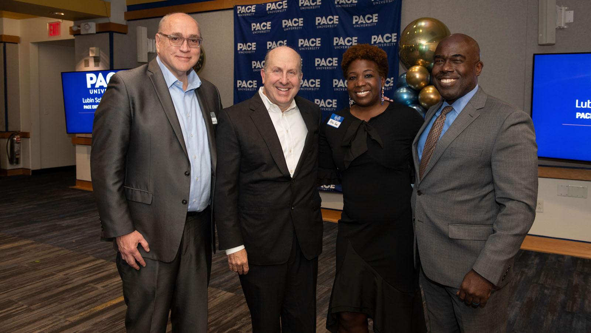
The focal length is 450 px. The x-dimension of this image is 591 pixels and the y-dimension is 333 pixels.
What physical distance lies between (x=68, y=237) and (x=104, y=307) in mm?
2164

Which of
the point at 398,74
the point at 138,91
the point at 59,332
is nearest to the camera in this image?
the point at 138,91

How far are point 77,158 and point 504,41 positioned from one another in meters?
7.01

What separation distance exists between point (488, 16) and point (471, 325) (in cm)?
405

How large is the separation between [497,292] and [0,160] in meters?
10.4

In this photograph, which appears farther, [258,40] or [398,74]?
[258,40]

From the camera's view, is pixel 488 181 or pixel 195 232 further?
pixel 195 232

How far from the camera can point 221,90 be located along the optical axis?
6.97 metres

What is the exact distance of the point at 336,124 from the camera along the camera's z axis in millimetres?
2195

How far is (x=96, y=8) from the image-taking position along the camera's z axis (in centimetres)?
738

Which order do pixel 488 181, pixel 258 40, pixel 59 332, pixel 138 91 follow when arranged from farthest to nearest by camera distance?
1. pixel 258 40
2. pixel 59 332
3. pixel 138 91
4. pixel 488 181

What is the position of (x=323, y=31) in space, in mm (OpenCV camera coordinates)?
(357, -1699, 5730)

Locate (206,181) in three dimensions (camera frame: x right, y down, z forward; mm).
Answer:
(-404, 68, 2062)

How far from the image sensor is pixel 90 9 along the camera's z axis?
7.28 metres

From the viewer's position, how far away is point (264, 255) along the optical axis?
1.99m

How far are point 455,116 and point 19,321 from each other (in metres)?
3.05

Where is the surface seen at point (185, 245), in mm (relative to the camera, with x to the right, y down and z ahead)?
(-492, 352, 2039)

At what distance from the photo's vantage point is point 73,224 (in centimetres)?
566

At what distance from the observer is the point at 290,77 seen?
2010 millimetres

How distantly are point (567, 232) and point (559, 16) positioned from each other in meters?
2.11

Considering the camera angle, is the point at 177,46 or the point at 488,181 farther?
the point at 177,46

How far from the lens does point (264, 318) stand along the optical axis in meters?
2.01

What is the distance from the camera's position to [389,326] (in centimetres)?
205
